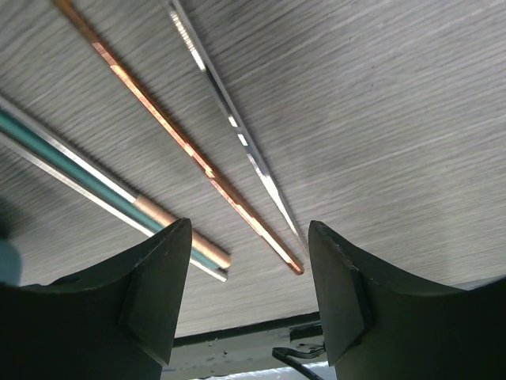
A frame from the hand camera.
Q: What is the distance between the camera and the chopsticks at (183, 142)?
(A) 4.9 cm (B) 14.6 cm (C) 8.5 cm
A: (B)
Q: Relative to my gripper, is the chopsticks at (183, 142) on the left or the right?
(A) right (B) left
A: (B)
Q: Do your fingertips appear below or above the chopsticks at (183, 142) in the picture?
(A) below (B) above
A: (A)
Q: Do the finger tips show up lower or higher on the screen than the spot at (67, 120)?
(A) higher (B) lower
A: (B)
